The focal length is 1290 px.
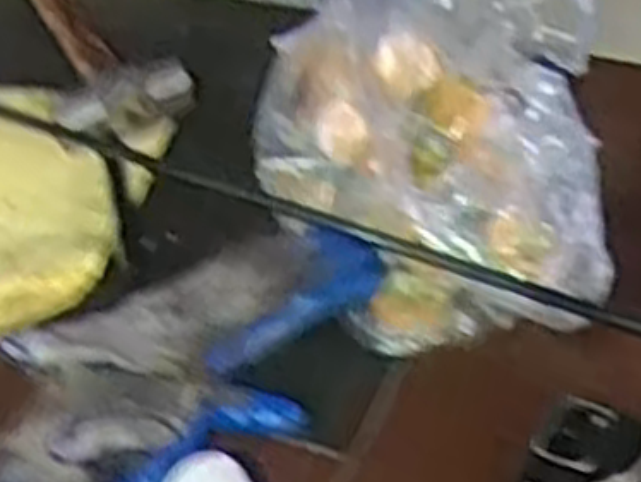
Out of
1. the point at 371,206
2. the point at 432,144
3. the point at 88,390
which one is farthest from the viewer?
the point at 432,144

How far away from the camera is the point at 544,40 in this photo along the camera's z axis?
87.3cm

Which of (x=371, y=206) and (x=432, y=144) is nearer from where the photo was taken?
(x=371, y=206)

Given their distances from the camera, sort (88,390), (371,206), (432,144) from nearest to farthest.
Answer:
1. (88,390)
2. (371,206)
3. (432,144)

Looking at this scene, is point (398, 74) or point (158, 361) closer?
point (158, 361)

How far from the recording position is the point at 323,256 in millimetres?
772

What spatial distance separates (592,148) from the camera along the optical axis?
746 millimetres

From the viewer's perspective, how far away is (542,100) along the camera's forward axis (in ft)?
2.441

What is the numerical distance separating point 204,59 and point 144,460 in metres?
0.472

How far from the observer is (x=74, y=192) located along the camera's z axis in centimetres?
88.6

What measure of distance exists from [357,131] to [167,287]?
15.5 centimetres

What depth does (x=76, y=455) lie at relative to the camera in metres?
0.657

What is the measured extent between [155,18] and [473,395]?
48.7 centimetres

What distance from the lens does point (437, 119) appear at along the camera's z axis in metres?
0.886

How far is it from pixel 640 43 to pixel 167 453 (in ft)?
4.591

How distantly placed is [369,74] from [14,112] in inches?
10.49

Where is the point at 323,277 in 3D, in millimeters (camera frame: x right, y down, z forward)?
(1, 21, 760)

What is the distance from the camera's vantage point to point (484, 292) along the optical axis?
0.738 metres

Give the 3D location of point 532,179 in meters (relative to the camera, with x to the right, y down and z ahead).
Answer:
(0.123, -0.036, 0.752)

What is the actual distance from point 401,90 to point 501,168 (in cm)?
10.6

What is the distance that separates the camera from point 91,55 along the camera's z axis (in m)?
0.946

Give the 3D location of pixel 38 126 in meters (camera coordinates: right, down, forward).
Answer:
(-0.200, -0.081, 0.915)
